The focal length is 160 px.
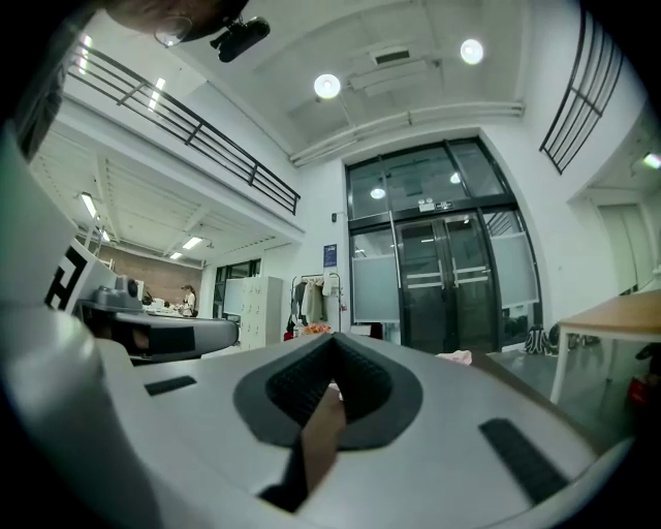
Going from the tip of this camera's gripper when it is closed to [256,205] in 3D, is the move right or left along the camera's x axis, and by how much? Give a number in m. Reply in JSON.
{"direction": "left", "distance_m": 1.290}

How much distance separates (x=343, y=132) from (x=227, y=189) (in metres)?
2.876

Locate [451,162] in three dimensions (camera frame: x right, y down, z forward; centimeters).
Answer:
(258.7, -209.4, 257.3)

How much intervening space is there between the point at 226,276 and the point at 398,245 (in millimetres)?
5985

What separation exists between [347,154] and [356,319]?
12.598 feet

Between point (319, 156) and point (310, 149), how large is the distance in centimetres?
30.2

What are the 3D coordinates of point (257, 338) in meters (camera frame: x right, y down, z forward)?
(-1.580, 1.672, 2.873)

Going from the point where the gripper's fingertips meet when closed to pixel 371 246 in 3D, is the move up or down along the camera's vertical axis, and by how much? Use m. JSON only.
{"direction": "up", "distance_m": 0.302}

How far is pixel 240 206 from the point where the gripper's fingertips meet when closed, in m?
2.616

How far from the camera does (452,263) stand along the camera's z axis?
7.327 feet

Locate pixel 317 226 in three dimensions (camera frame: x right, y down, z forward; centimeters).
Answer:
(-33.6, -70.2, 334.3)

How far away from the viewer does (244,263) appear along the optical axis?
496.2 cm

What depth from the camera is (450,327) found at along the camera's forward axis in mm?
2036

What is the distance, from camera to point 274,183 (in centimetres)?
311.6

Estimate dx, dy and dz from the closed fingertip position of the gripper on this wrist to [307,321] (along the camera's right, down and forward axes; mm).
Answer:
(-424, 1005, 2376)

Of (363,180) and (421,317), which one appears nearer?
(421,317)

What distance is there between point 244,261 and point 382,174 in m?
5.013

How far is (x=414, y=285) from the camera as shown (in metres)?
2.469

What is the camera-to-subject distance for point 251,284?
10.759 feet

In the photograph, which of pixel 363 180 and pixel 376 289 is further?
pixel 363 180

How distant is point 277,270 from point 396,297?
2708 mm

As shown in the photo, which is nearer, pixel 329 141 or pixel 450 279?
pixel 450 279

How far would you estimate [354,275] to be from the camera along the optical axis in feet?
10.081

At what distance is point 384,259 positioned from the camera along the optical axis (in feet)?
9.388

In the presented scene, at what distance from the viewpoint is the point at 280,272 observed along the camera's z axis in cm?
357.8
